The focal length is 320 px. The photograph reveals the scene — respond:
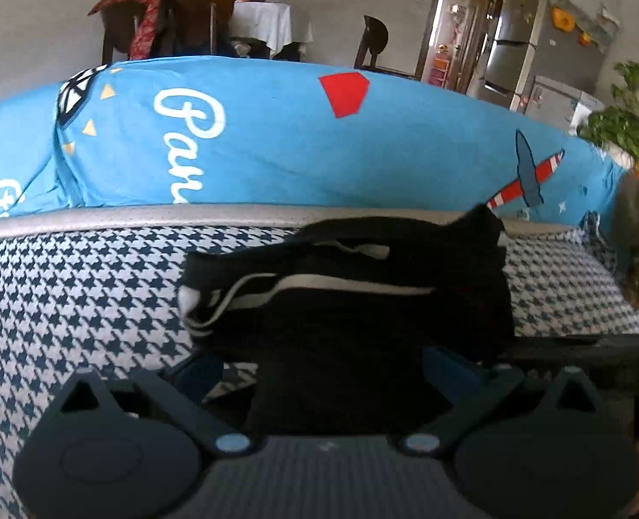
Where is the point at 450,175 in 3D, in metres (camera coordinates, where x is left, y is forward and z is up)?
(-0.160, 0.367, 0.105)

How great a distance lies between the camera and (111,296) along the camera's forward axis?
0.762ft

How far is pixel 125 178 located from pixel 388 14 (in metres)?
3.796

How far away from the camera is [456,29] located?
2.795 meters

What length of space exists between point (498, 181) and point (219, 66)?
369 mm

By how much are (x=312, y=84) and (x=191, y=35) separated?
3.717ft

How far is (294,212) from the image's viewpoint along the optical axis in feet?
1.130

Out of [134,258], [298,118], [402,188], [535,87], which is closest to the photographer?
[134,258]

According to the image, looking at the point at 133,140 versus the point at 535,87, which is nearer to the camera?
the point at 133,140

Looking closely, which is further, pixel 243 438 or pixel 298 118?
pixel 298 118

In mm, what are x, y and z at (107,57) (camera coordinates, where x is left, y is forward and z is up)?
(1031, 1083, 988)

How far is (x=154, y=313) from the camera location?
22.8 cm

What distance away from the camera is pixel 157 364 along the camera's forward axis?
0.646 feet

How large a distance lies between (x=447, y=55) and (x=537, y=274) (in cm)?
375.1

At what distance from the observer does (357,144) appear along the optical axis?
1.102ft

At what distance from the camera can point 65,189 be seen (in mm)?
276

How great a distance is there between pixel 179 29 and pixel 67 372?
137.5cm

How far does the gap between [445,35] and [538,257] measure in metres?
3.787

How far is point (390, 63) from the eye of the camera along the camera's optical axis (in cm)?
311.2

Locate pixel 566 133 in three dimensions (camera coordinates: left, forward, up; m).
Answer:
(-0.390, 0.376, 0.207)

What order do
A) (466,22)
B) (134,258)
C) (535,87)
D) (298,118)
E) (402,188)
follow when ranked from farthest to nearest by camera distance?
(466,22) → (535,87) → (402,188) → (298,118) → (134,258)

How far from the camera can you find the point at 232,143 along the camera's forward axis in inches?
12.23

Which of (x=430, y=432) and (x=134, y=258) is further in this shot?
(x=134, y=258)
